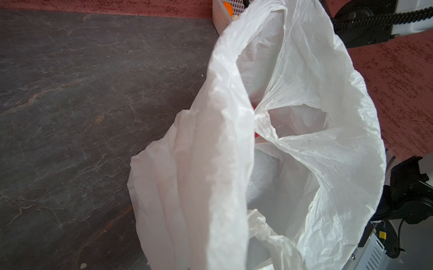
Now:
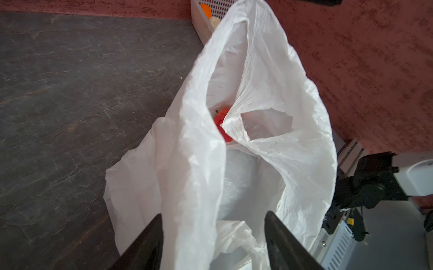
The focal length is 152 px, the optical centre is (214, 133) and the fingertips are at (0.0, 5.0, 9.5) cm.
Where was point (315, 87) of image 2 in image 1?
[362, 79]
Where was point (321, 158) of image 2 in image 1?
[366, 157]
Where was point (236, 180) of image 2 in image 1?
[257, 180]
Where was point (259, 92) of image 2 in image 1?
[291, 87]
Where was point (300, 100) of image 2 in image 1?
[342, 94]
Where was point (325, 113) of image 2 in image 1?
[373, 108]
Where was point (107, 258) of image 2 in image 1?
[130, 250]
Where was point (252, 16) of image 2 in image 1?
[291, 5]
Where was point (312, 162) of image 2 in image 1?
[353, 162]
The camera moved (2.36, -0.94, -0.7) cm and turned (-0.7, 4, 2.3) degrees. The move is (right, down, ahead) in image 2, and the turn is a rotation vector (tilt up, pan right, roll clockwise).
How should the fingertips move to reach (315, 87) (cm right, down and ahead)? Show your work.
Same point in image 1: (362, 79)
Lens distortion: small
Without the rotation = (362, 79) rotated by (0.7, -4, -2.3) degrees = (341, 75)
Parallax in x = 341 - 315 = 26 px
Pixels from centre = 341 - 214 = 127 px
Depth = (focal length · move right - pixels from centre · move ahead) / parallax = (152 · 2.36 - 127 · (-0.7)) / 26 = (358.72 - (-88.9)) / 26 = 447.62 / 26 = 17.2 cm
Right of the camera ≈ 11.4 cm
Down from the camera ≈ -4.9 cm
Offset = (right, down, depth) - fingertips = (11.4, -4.9, 17.2) - (0.0, 5.0, 9.5) = (11.4, -9.9, 7.7) cm
Is that point where the fingertips would close? no
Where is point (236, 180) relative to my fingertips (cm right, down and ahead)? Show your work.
Same point in image 1: (257, 180)
Lens distortion: small
Without the rotation = (257, 180) rotated by (0.7, -4, -2.3) degrees = (247, 176)
Parallax in x = 247 - 236 = 11 px
Pixels from centre = 247 - 214 = 33 px
Depth = (focal length · move right - pixels from centre · move ahead) / parallax = (152 · 2.36 - 33 · (-0.7)) / 11 = (358.72 - (-23.1)) / 11 = 381.82 / 11 = 34.7 cm
Right of the camera ≈ 5.0 cm
Down from the camera ≈ 9.9 cm
Offset = (right, down, depth) - fingertips = (5.0, 9.9, 34.7) - (0.0, 5.0, 9.5) = (5.0, 4.9, 25.2) cm
Is that point where the fingertips would close? no
